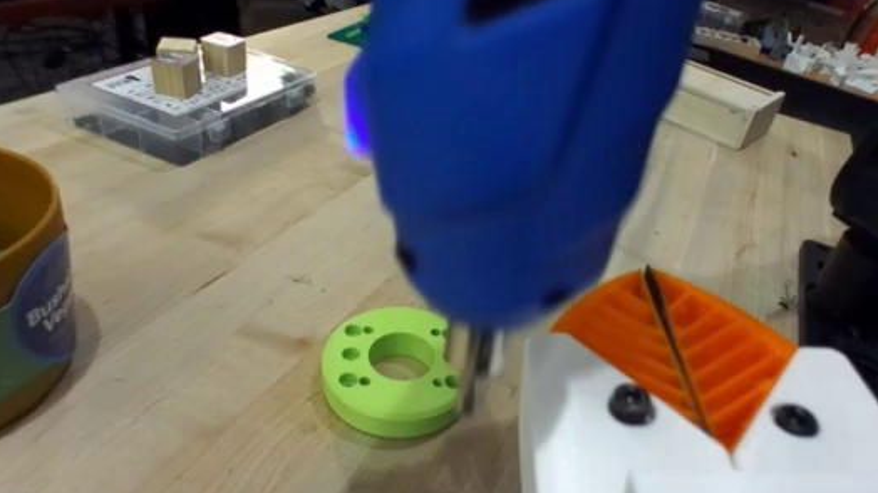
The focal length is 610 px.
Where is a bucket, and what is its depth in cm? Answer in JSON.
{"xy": [9, 297], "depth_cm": 27.2}
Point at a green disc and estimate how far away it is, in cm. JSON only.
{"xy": [392, 373], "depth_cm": 36.6}
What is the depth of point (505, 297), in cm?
9.2
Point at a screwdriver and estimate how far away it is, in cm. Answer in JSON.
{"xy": [521, 114], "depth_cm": 7.2}
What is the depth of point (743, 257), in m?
0.552
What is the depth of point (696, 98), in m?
0.780
